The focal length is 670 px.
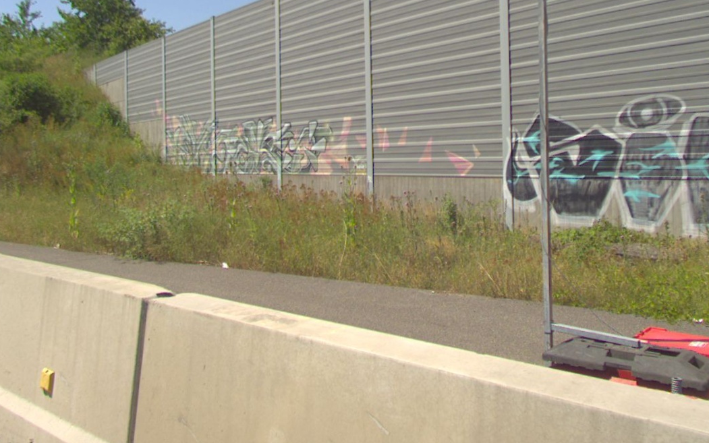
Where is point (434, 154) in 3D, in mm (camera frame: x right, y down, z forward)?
(1642, -1360, 13828)

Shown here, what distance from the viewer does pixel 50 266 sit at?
9.99 m

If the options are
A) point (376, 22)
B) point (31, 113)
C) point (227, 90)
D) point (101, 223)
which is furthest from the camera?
point (31, 113)

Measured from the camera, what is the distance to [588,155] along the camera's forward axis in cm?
1114

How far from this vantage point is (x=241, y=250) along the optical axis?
31.3 feet

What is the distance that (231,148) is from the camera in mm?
20816

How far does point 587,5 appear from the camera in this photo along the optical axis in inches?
428

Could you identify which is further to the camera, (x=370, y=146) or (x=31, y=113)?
(x=31, y=113)

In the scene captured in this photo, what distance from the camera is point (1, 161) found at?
21669 mm

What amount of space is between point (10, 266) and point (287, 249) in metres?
4.34

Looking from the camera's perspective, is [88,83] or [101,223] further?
[88,83]

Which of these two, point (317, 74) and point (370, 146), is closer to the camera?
point (370, 146)

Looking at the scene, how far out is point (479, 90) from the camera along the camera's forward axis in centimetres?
1275

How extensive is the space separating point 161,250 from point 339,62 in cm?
778

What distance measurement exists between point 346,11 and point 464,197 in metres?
5.61

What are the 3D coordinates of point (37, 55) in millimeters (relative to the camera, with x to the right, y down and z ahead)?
(-15231, -7736, 31566)

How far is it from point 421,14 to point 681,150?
6090mm

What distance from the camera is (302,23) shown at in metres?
17.4

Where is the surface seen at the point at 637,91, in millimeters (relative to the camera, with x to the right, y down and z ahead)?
(4391, -1962, 10338)

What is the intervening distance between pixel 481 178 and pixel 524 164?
1047 mm

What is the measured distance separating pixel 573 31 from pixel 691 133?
2.56 m

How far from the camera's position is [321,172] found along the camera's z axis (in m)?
17.0

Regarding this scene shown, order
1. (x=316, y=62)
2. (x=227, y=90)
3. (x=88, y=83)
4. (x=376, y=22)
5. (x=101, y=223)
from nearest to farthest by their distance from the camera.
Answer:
1. (x=101, y=223)
2. (x=376, y=22)
3. (x=316, y=62)
4. (x=227, y=90)
5. (x=88, y=83)
